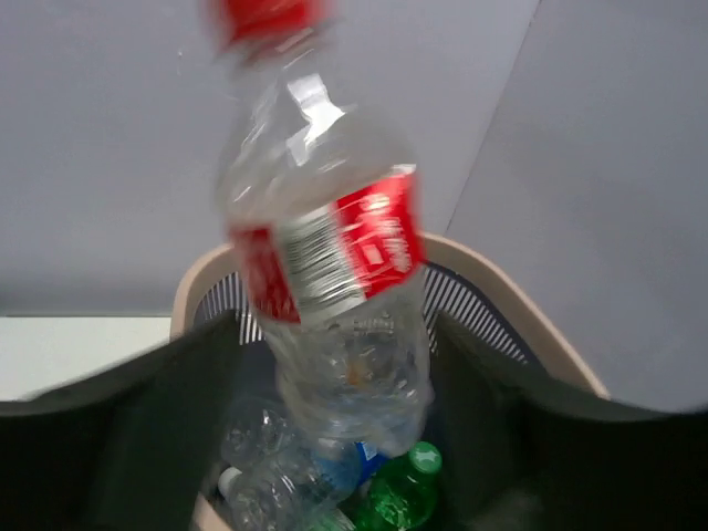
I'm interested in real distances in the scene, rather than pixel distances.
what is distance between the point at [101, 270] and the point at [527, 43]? ~0.667 metres
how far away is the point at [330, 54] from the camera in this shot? Around 0.518 metres.
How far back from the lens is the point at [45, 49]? Estimated at 0.451 metres.
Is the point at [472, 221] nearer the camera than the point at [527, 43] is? nope
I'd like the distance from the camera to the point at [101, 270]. 0.632 metres, roughly.
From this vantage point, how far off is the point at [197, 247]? Approximately 0.646 metres.
